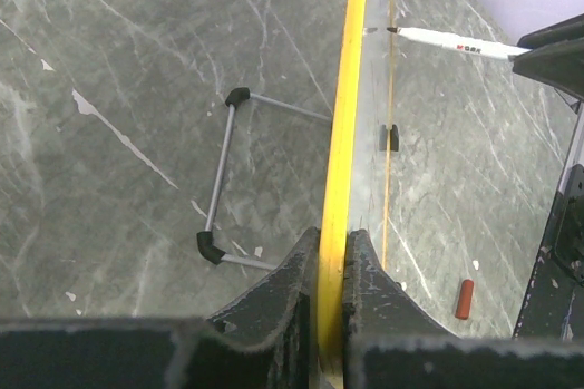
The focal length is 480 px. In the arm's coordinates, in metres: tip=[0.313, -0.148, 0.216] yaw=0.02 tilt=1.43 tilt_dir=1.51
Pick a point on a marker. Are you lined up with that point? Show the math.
Marker: at (460, 44)
Spot straight below the gripper: (166, 347)
Gap right in the picture ~ 0.098 m
Gap up in the picture ~ 0.162 m
Picture right, in the arm's axes = (cos(yaw), sin(yaw)) = (cos(0.02), sin(0.02)) = (1.000, 0.020)
Picture up, in the arm's axes = (-sin(yaw), cos(yaw)) = (-0.020, 1.000)
Move = gap right * picture right + gap up * picture up = 0.098 * (1.000, 0.020) + 0.162 * (-0.020, 1.000) = (0.095, 0.164) m
Target = tip + move = (0.313, -0.148) + (0.095, 0.164) = (0.408, 0.016) m
Distance to move = sqrt(0.095**2 + 0.164**2) = 0.190 m
Lined up (within 0.02 m)? 0.190 >= 0.02, so no
